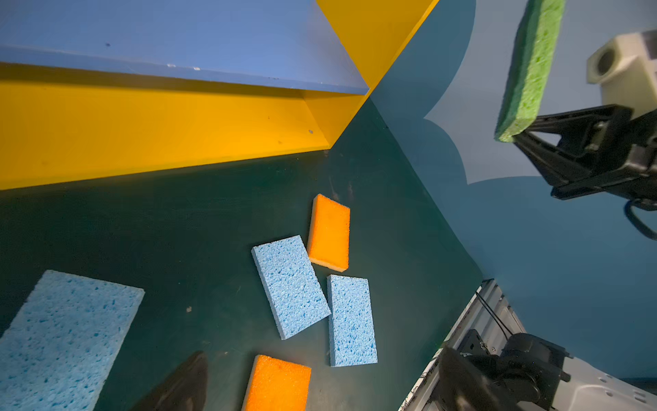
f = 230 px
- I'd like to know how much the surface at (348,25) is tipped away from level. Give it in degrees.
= 90
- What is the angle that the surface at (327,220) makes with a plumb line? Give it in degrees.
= 88
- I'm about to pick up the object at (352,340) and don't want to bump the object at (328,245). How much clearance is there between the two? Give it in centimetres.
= 1.0
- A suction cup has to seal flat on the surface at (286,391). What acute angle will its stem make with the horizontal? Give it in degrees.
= 88
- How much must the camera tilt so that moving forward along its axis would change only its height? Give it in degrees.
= 44
